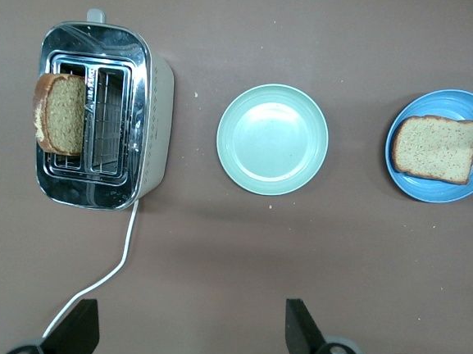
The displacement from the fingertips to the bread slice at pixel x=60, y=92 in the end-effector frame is 18.3 cm left, 15.9 cm up and 24.8 cm forward.
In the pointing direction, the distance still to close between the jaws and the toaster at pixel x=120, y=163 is 27.5 cm.
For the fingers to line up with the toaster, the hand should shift 11.6 cm left.
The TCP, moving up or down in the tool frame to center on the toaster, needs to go 6.8 cm up.
